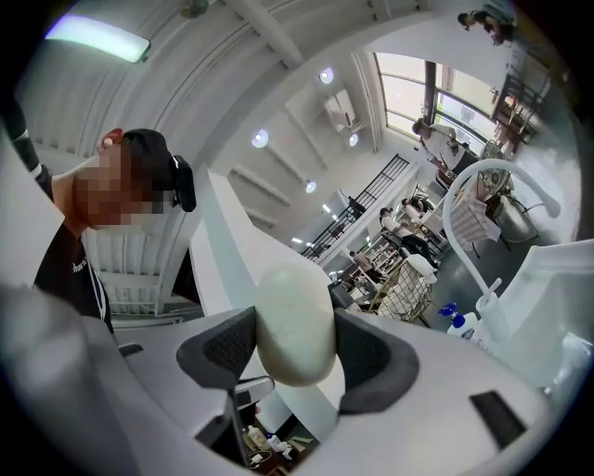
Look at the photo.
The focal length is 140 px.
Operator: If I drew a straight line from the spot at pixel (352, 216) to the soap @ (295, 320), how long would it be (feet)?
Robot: I get 20.2 feet.
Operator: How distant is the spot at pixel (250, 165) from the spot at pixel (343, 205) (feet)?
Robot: approx 13.5 feet
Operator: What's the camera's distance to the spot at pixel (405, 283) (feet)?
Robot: That's 2.1 feet.
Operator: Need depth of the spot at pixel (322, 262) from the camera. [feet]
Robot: 19.5 feet from the camera.
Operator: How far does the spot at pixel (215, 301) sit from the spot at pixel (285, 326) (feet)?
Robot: Looks like 4.9 feet.
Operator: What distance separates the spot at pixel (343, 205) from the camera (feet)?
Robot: Maybe 19.2 feet.
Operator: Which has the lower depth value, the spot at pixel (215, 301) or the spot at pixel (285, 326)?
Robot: The nearer one is the spot at pixel (285, 326).
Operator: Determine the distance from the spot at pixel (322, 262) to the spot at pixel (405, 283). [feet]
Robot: Estimated: 17.7 feet.
